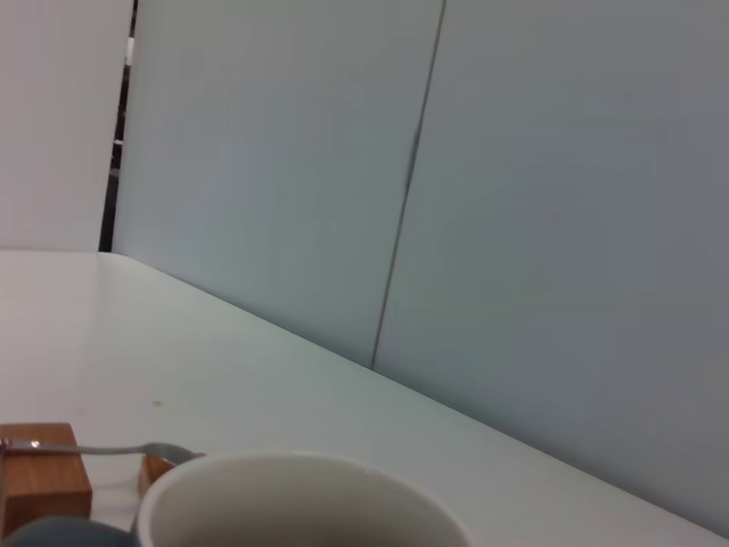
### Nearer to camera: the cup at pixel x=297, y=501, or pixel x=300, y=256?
The cup at pixel x=297, y=501 is the nearer one.

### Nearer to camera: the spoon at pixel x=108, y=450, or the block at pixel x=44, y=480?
The block is the nearer one.

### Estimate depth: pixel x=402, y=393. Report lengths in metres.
Somewhere near 0.537 m.

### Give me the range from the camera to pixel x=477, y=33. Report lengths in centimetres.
The depth is 51.5 cm.

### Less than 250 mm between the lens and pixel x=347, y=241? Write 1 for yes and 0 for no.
0

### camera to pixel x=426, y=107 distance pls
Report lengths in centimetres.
Close to 54.4 cm.

